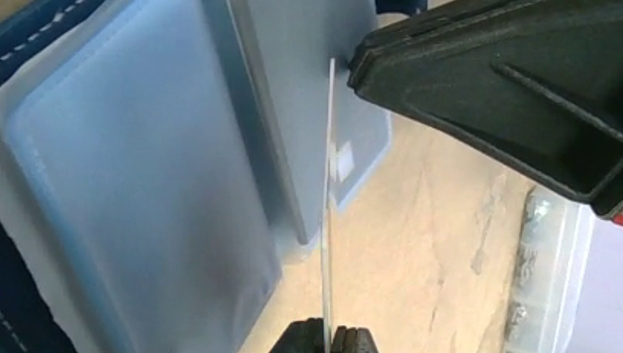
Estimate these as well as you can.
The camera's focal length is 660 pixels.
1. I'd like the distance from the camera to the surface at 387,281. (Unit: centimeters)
29.6
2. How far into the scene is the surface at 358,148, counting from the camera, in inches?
8.0
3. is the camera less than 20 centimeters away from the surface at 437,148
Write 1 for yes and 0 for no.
0
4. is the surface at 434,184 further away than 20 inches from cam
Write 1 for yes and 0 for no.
0
